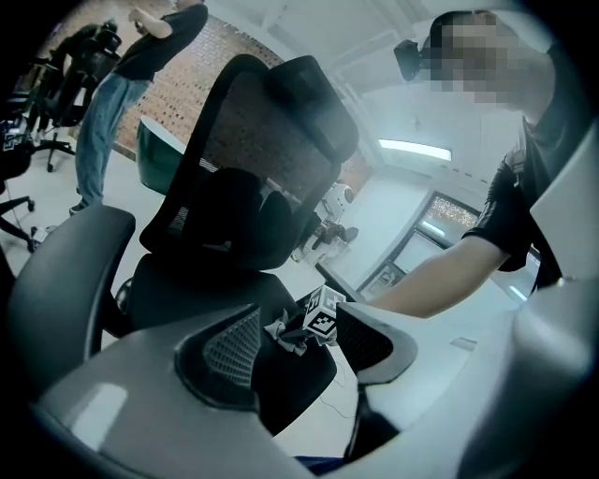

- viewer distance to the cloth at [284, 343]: 33.3 centimeters
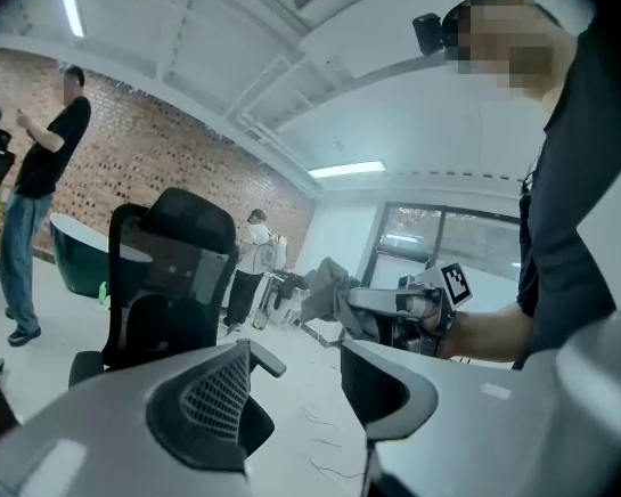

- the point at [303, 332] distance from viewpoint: 282.2 centimeters
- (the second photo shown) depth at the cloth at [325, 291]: 22.9 centimeters
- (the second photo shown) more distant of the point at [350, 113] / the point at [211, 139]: the point at [211, 139]
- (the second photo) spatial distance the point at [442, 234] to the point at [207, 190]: 350.1 centimeters
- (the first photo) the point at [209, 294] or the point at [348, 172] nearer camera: the point at [209, 294]
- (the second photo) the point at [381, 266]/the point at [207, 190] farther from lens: the point at [381, 266]
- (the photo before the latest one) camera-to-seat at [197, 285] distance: 31.6 centimeters
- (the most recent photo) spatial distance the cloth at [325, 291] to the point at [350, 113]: 228.9 centimeters
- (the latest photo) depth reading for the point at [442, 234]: 232.0 centimeters
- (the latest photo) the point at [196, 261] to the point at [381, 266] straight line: 275.5 centimeters
